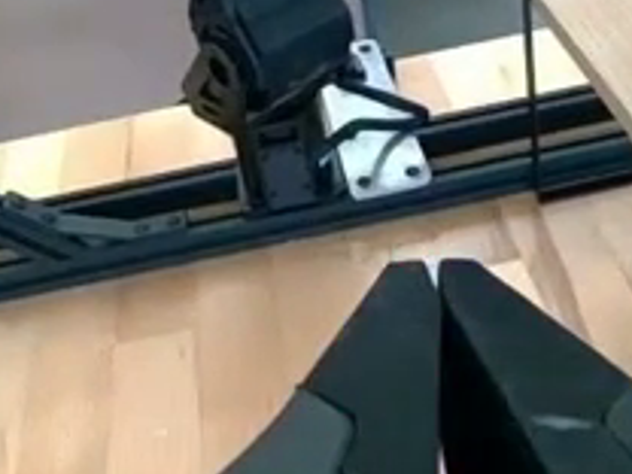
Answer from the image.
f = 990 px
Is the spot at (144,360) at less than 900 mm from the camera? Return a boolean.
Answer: True
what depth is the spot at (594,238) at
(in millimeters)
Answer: 569 mm
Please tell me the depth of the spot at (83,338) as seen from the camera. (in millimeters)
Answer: 575 mm
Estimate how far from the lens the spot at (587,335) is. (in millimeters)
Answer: 511 mm
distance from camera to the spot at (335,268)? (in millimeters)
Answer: 586 mm
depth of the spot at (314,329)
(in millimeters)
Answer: 549 mm
